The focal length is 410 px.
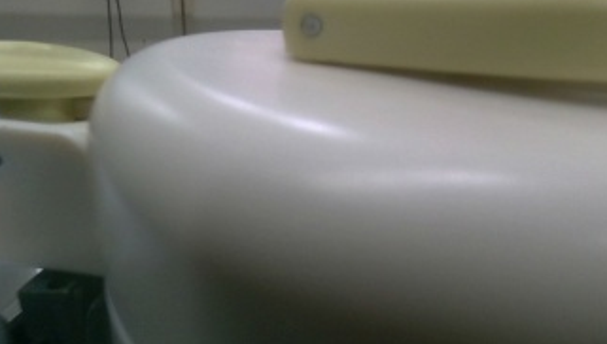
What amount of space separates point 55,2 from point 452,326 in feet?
4.662

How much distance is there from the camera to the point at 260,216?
1.83 inches

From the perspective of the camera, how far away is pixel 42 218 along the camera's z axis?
6.9 cm

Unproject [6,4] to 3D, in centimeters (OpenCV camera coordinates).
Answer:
(-77.7, -43.9, 112.6)

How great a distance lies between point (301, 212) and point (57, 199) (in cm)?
4.5

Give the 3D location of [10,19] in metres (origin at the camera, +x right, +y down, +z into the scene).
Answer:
(-0.783, -0.407, 1.145)

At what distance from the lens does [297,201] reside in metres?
0.046

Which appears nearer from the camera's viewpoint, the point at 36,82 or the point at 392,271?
the point at 392,271

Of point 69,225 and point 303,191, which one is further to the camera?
point 69,225

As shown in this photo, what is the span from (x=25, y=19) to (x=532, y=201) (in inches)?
56.11

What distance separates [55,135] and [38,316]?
28mm

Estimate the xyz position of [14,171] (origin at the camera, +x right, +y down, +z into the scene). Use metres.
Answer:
(-0.046, 0.000, 0.068)

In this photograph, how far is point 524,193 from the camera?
0.043 meters

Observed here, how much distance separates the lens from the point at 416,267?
0.042 meters

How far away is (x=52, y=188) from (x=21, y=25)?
137.6 cm

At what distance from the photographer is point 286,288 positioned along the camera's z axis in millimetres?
46

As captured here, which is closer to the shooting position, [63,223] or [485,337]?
[485,337]

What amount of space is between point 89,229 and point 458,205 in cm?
5.7

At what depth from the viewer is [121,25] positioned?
1305 mm

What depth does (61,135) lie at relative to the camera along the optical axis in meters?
0.065

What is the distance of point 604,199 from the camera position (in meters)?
0.042
